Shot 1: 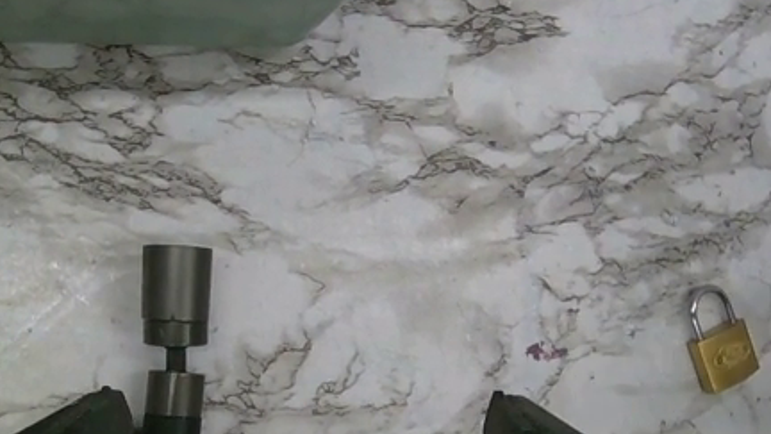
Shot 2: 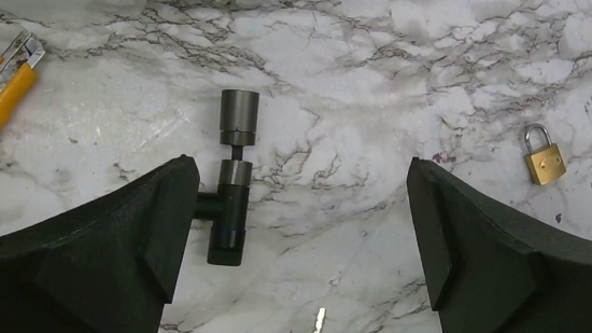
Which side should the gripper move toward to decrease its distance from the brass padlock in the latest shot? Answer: right
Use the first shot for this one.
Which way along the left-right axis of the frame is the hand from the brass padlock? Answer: left
